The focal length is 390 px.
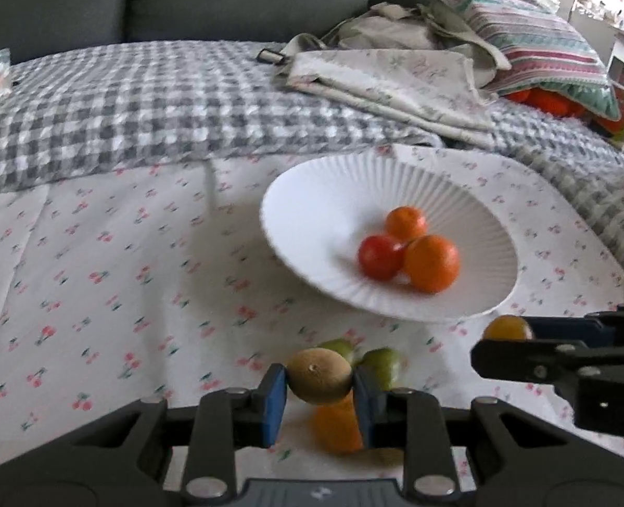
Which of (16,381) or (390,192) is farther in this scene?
(390,192)

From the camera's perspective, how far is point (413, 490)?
0.188 ft

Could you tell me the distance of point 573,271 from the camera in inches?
13.31

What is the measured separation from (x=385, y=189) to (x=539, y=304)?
0.602 feet

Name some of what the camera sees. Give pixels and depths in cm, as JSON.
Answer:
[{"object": "striped pillow", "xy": [534, 37], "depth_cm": 58.1}, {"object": "grey checked blanket", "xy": [143, 110], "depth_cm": 39.9}, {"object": "brown kiwi", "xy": [320, 375], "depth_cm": 13.6}, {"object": "cherry-print cloth", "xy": [65, 297], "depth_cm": 25.6}, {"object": "orange fruit", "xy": [339, 427], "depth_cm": 18.9}]

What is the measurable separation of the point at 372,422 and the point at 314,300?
0.188 metres

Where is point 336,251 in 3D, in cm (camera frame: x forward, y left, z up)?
(31.2, -2.0, 0.2)

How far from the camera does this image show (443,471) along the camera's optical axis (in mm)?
62

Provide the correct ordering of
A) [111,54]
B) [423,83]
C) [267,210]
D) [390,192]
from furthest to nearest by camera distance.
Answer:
1. [111,54]
2. [423,83]
3. [390,192]
4. [267,210]

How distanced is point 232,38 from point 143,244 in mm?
665

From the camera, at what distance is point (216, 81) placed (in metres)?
0.471

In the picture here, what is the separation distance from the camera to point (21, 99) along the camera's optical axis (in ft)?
1.295

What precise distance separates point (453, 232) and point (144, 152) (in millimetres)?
328

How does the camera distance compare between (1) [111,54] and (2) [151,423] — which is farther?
(1) [111,54]

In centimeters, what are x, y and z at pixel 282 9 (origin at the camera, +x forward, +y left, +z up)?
(75.4, 6.9, 55.5)

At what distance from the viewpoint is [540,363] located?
0.417 feet

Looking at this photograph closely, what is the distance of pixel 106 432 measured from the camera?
77 mm

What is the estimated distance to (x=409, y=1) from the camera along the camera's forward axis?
0.827m
